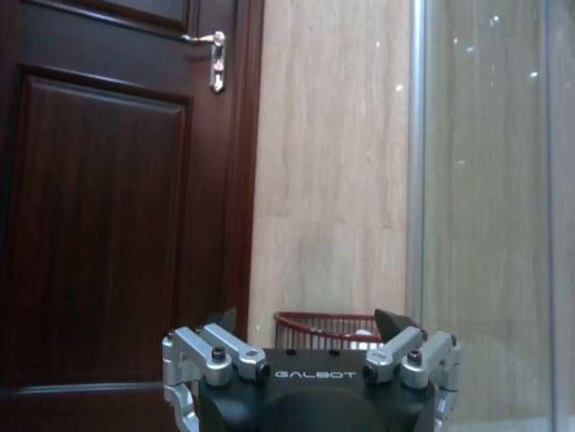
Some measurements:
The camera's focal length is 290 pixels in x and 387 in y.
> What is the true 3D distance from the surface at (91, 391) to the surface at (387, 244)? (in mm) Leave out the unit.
878
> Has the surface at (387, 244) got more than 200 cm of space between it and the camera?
no
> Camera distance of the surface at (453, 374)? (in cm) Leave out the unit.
14.9
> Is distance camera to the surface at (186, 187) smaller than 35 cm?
no
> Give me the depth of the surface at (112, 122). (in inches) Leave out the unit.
31.9
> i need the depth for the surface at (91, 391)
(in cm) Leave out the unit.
75.6
